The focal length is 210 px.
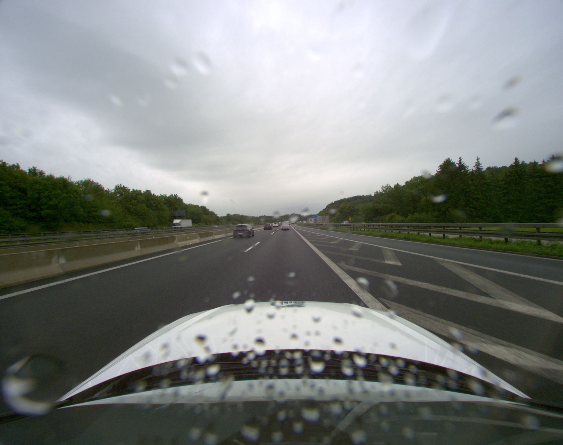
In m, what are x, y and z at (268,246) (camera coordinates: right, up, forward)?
(-1.09, -1.63, 13.63)

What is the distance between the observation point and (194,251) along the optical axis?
11.7 meters

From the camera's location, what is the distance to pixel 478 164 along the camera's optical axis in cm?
5631

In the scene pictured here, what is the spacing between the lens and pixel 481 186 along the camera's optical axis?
5588 centimetres

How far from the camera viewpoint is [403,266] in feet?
23.1

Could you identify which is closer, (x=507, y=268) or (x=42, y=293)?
(x=42, y=293)

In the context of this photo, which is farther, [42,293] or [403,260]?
[403,260]

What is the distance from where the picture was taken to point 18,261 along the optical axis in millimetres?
5702

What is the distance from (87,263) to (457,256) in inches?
563

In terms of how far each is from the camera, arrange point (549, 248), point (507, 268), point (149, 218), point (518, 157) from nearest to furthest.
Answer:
1. point (507, 268)
2. point (549, 248)
3. point (518, 157)
4. point (149, 218)

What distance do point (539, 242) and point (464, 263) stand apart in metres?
7.17

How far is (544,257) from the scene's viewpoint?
8.05m

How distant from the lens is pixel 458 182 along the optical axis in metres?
57.4

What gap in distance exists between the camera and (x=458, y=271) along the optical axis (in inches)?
243

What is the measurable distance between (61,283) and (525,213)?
76973 millimetres

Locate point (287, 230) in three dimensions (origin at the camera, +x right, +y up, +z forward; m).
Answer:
(0.40, -1.83, 43.37)

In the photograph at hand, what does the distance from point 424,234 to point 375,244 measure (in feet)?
16.3

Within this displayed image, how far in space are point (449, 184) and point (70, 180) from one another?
315 feet

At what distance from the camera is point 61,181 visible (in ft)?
129

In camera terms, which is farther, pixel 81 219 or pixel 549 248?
pixel 81 219

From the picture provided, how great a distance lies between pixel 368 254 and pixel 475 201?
64.1 metres

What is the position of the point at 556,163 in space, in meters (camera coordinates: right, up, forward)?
(62.27, 13.05, 48.41)

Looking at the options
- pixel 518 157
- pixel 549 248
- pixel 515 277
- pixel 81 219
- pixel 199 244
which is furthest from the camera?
pixel 518 157
